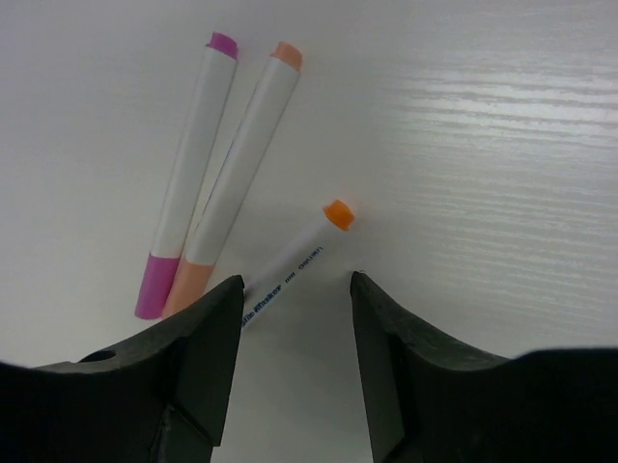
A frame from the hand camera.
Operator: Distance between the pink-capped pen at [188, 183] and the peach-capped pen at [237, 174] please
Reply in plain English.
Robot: The distance is about 0.9 inches.
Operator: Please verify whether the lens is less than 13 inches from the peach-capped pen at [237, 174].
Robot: Yes
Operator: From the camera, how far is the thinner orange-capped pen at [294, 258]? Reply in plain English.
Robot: I'd say 5.8 inches.
